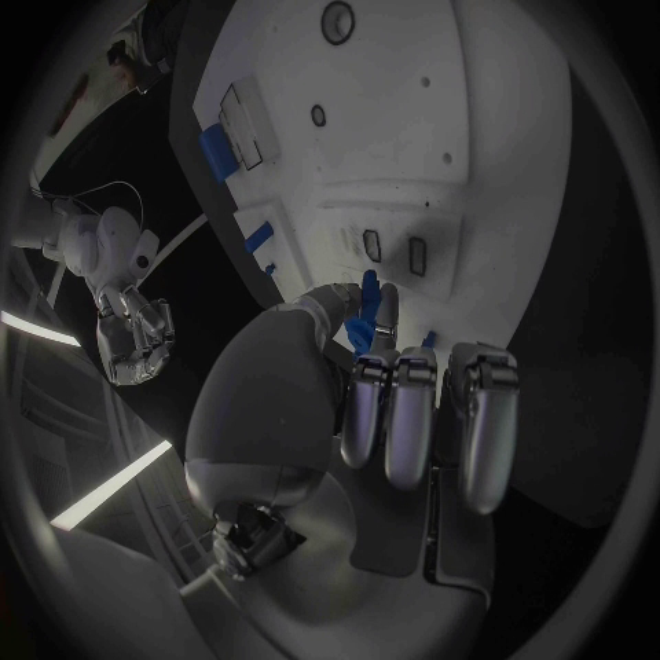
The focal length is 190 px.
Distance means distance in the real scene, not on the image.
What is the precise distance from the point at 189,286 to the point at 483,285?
146.2cm

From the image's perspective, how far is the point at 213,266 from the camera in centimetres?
112.5

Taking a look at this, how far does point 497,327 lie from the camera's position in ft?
0.331

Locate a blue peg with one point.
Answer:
[365, 304]

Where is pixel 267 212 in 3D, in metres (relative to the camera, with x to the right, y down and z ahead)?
(-0.078, -0.112, 0.197)

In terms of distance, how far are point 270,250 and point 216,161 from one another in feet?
0.416

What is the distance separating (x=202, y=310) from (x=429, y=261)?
1.392 m

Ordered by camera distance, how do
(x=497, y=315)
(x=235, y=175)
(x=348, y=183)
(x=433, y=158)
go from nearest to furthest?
(x=433, y=158) → (x=497, y=315) → (x=348, y=183) → (x=235, y=175)

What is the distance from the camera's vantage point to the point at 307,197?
15.7cm

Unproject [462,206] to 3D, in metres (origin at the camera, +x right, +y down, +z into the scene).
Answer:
(0.070, -0.053, 0.078)

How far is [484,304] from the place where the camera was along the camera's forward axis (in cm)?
10.0

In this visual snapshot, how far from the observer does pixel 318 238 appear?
187mm

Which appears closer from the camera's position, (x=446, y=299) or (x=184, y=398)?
(x=446, y=299)

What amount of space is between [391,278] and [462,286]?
5.5 cm

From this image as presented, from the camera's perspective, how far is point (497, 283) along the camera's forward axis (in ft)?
0.283

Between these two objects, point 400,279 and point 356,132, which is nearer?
point 356,132

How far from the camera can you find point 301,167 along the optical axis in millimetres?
136

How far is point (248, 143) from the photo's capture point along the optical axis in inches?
5.09
